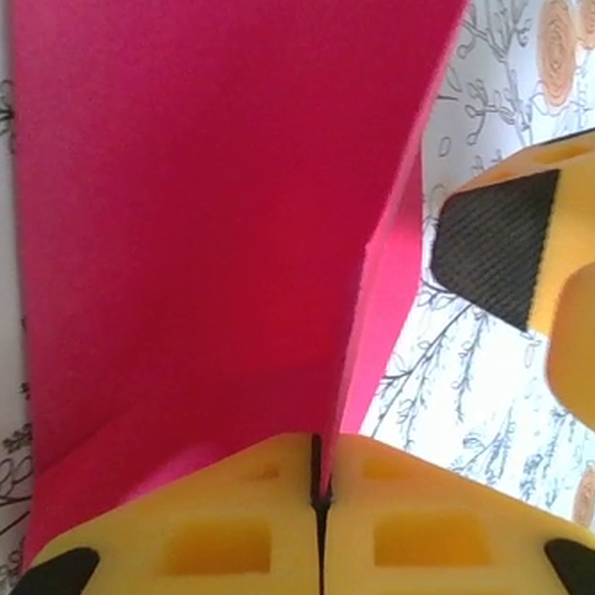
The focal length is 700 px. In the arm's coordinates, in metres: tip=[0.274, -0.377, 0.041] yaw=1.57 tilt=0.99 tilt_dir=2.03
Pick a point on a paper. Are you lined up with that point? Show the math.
Paper: pixel (212, 105)
Going straight down, the gripper lands at: (320, 467)
Gap right in the picture: about -0.003 m
Gap up in the picture: about 0.050 m
Picture right, in the arm's axes = (cos(yaw), sin(yaw)) = (cos(1.57), sin(1.57)) = (0.001, 1.000)
Picture up, in the arm's axes = (-sin(yaw), cos(yaw)) = (-1.000, 0.001)
Move = gap right * picture right + gap up * picture up = -0.003 * (0.001, 1.000) + 0.050 * (-1.000, 0.001) = (-0.050, -0.003) m
Target = tip + move = (0.274, -0.377) + (-0.050, -0.003) = (0.224, -0.380) m
Length of the move = sqrt((-0.050)^2 + (-0.003)^2) = 0.050 m
Lined up (within 0.02 m)? 0.050 >= 0.02, so no
